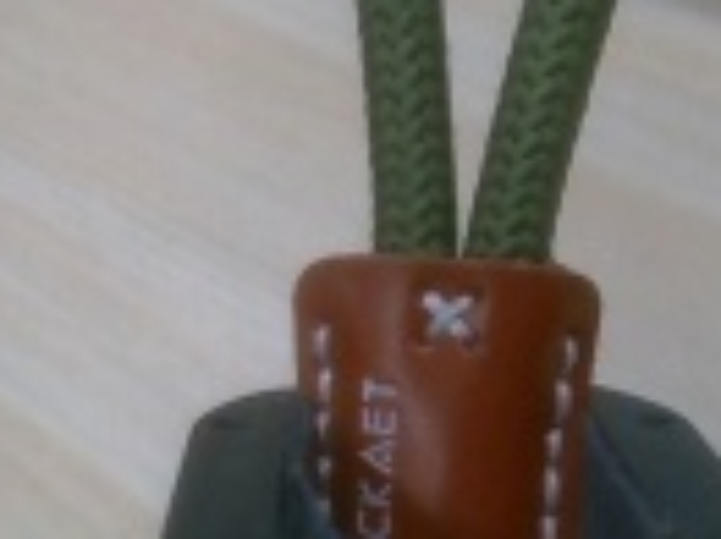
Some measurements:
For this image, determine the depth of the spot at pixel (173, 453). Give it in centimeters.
17.4 centimeters
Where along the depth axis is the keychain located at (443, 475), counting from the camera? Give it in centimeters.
7.9 centimeters
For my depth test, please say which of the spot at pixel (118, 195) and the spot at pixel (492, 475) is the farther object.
the spot at pixel (118, 195)
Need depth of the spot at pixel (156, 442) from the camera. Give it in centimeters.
17.6 centimeters
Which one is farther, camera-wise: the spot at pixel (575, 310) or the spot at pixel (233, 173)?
the spot at pixel (233, 173)
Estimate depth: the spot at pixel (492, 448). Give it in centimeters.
7.8 centimeters
